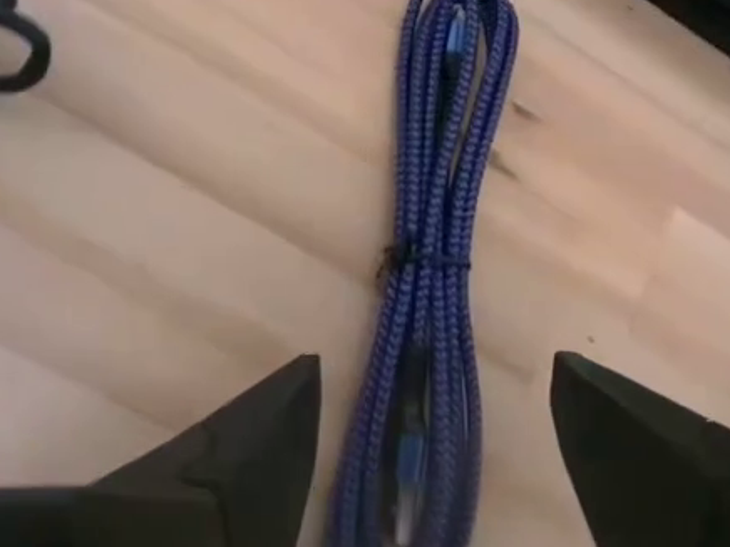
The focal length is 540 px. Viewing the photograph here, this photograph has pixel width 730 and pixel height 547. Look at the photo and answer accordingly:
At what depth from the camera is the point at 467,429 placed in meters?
0.135

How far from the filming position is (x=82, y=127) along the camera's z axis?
0.451 feet

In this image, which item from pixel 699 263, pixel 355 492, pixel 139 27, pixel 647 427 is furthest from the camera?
pixel 699 263

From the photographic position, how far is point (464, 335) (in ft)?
0.458

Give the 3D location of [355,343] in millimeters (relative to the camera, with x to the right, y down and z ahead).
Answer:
(-2, 18, 139)

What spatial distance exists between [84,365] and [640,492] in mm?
115

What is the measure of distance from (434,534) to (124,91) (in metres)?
0.134

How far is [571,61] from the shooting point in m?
0.176

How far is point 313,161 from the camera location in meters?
0.148

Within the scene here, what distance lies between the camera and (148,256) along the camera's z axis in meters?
0.134

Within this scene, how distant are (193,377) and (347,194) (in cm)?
6.1

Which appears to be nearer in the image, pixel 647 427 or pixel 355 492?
pixel 647 427

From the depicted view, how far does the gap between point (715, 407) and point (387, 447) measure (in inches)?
4.06

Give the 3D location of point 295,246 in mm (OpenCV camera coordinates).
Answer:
(-18, -7, 142)

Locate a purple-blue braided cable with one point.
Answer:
(436,230)

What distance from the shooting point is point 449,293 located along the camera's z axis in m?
0.140

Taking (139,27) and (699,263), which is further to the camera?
(699,263)

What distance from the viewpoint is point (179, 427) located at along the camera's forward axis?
126 mm
